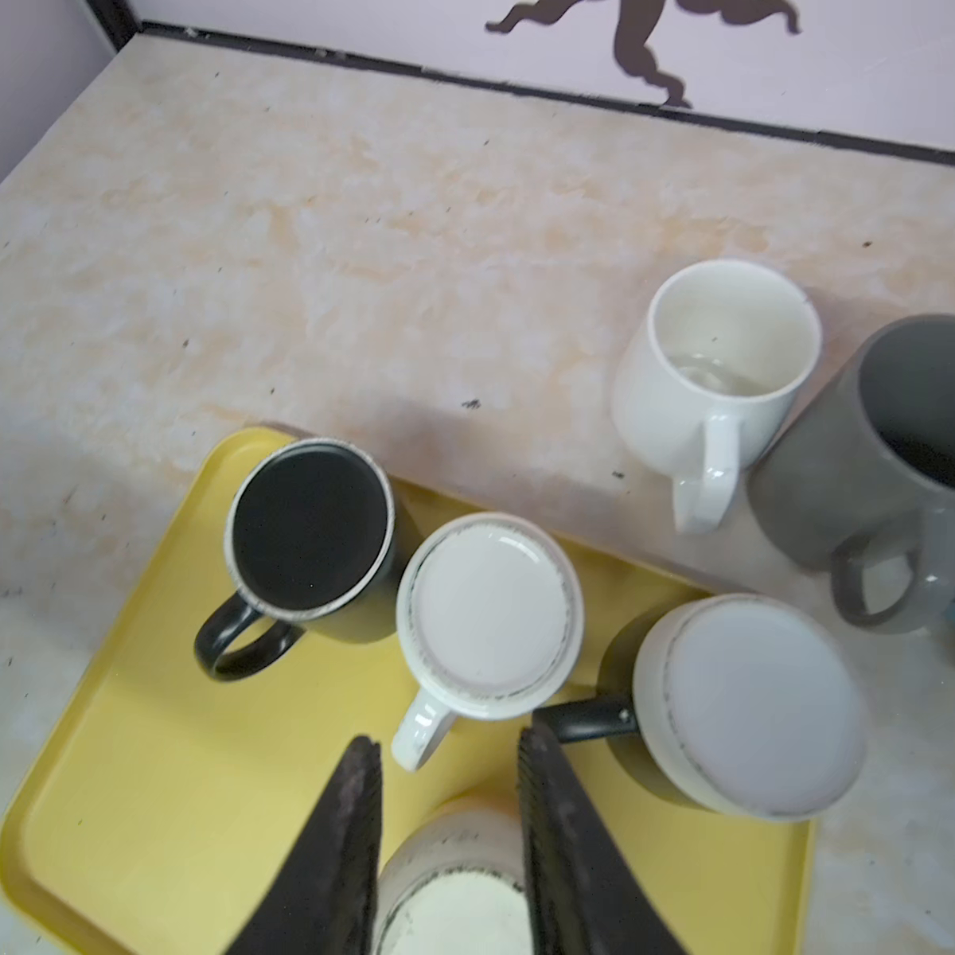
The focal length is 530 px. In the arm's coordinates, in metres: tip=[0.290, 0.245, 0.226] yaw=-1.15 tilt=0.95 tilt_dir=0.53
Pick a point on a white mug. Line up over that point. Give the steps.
White mug: at (488, 602)
Where the gripper would land: (500, 752)
Error right in the picture ≈ 0.001 m
Error up in the picture ≈ 0.054 m
Picture right, in the arm's axes = (cos(yaw), sin(yaw)) = (cos(-1.15), sin(-1.15)) = (0.408, -0.913)
Picture up, in the arm's axes = (-sin(yaw), cos(yaw)) = (0.913, 0.408)
Move = error right * picture right + error up * picture up = 0.001 * (0.408, -0.913) + 0.054 * (0.913, 0.408) = (0.050, 0.021) m
Target = tip + move = (0.290, 0.245) + (0.050, 0.021) = (0.340, 0.266) m
Length of the move = sqrt(0.050^2 + 0.021^2) = 0.054 m
Lined up before the move (within 0.02 m)? 0.054 >= 0.02, so no
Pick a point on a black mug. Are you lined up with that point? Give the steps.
Black mug: at (323, 539)
Where the gripper would land: (500, 752)
Error right in the picture ≈ -0.071 m
Error up in the picture ≈ 0.080 m
Picture right, in the arm's axes = (cos(yaw), sin(yaw)) = (cos(-1.15), sin(-1.15)) = (0.408, -0.913)
Picture up, in the arm's axes = (-sin(yaw), cos(yaw)) = (0.913, 0.408)
Move = error right * picture right + error up * picture up = -0.071 * (0.408, -0.913) + 0.080 * (0.913, 0.408) = (0.044, 0.097) m
Target = tip + move = (0.290, 0.245) + (0.044, 0.097) = (0.334, 0.342) m
Length of the move = sqrt(0.044^2 + 0.097^2) = 0.107 m
Lined up (within 0.02 m)? 0.107 >= 0.02, so no
